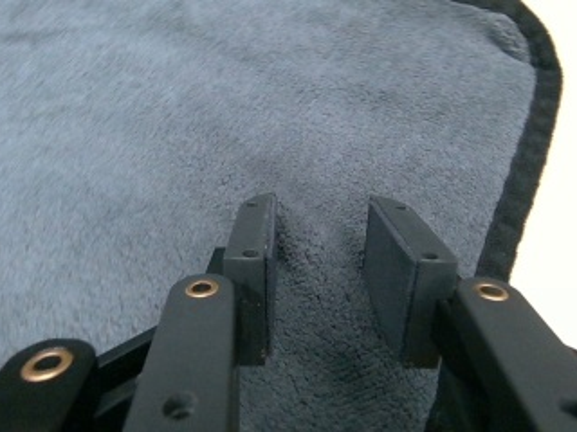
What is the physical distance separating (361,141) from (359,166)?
14 millimetres

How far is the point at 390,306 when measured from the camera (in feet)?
0.275

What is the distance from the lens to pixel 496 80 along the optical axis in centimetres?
16.7

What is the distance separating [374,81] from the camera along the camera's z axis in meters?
0.170

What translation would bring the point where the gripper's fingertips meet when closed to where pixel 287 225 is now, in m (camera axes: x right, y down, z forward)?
(-0.009, -0.003, 0.014)

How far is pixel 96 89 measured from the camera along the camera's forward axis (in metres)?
0.175

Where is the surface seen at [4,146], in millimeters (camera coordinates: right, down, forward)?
(-118, -29, 161)

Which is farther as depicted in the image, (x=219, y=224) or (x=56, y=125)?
(x=56, y=125)

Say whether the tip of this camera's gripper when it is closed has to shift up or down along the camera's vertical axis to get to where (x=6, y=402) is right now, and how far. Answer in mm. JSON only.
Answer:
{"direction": "down", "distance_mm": 17}

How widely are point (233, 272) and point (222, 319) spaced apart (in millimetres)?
14

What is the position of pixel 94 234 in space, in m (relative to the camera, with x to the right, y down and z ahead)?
(-0.063, 0.006, 0.127)

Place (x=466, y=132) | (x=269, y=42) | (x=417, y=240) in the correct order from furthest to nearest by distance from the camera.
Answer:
(x=269, y=42)
(x=466, y=132)
(x=417, y=240)

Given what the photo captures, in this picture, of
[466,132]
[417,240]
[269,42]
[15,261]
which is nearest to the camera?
[417,240]

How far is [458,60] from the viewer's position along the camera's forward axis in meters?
0.175

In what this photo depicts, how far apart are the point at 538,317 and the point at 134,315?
9.6cm

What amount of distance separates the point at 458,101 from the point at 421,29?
0.049 m

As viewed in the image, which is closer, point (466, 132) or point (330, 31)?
point (466, 132)

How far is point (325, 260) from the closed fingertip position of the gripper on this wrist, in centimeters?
0.7

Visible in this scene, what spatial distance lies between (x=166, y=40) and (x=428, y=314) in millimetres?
178

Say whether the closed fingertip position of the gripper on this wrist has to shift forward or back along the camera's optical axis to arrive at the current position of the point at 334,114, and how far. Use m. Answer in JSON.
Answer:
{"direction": "forward", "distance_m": 0.050}

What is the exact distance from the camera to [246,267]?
0.075 metres

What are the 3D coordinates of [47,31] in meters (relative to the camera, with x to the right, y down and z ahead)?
(-0.123, -0.094, 0.199)

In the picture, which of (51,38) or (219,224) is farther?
(51,38)

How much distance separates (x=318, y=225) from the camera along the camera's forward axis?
4.93 inches

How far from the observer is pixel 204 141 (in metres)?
0.157

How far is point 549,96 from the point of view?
0.162 m

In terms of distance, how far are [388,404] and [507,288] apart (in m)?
0.042
